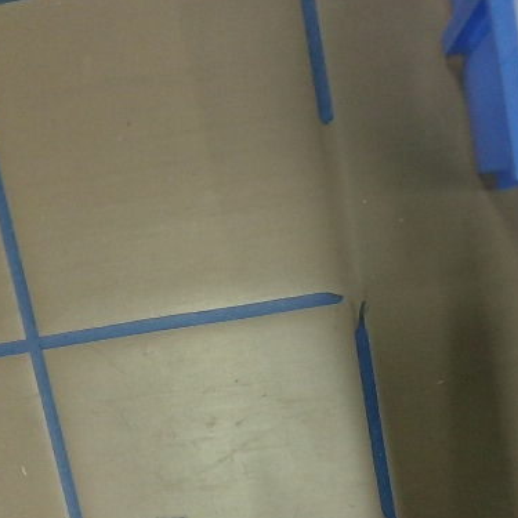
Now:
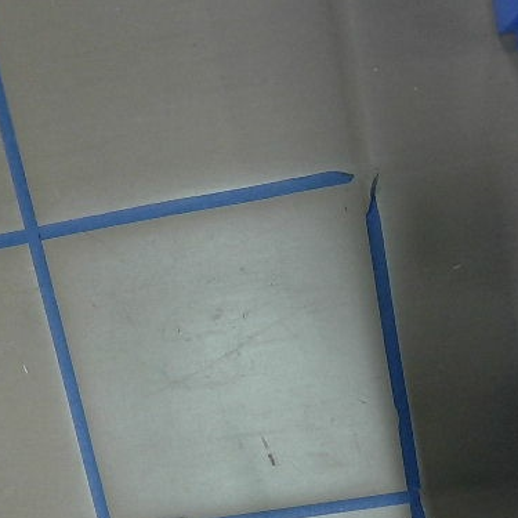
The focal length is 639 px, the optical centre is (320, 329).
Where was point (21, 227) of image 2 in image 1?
[22, 337]
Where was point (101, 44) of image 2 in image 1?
[105, 170]
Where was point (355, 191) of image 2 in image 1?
[344, 311]
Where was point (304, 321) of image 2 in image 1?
[295, 429]
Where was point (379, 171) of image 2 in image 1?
[368, 293]
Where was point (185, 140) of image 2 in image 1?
[184, 260]
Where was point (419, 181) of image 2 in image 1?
[405, 303]
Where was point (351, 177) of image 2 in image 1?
[340, 298]
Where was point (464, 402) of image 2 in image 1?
[447, 507]
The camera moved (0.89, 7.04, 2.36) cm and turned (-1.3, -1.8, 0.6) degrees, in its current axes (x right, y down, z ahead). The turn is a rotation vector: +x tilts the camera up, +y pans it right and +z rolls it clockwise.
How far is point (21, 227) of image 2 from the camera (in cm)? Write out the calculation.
Same point in image 1: (22, 337)
Lens distortion: small
Without the rotation = (22, 337) rotated by (1.3, 1.8, -0.6) degrees = (46, 325)
Parallax in y = 325 - 227 = 98 px
Pixels from centre = 325 - 329 = -4 px
Depth = (focal length × move down - pixels from centre × move ahead) / parallax = (639 × 7.04 - (-4) × 2.36) / 98 = (4498.56 - (-9.44)) / 98 = 4508 / 98 = 46.0 cm
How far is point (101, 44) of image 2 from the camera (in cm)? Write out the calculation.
Same point in image 1: (105, 170)
Lens distortion: small
Without the rotation = (105, 170) rotated by (1.3, 1.8, -0.6) degrees = (124, 158)
Parallax in y = 158 - 44 = 114 px
Pixels from centre = 158 - 329 = -171 px
Depth = (focal length × move down - pixels from centre × move ahead) / parallax = (639 × 7.04 - (-171) × 2.36) / 114 = (4498.56 - (-403.56)) / 114 = 4902.12 / 114 = 43.0 cm
